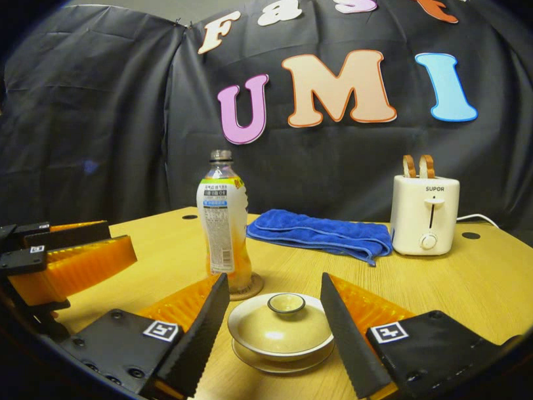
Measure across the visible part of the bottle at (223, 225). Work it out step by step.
Real span ≈ 5.2 cm
Edges: (204, 229), (247, 221)
Apparent span = √((247 - 204)² + (229 - 221)²) = 44 px
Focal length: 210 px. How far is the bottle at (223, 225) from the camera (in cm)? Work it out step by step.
Depth = focal length × real span / apparent span = 210 × 5.2 / 44 = 24.8 cm
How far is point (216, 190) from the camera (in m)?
0.223
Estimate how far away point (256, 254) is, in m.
0.405
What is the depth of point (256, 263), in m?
0.362
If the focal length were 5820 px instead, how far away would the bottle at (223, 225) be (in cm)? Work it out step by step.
Depth = focal length × real span / apparent span = 5820 × 5.2 / 44 = 687.8 cm
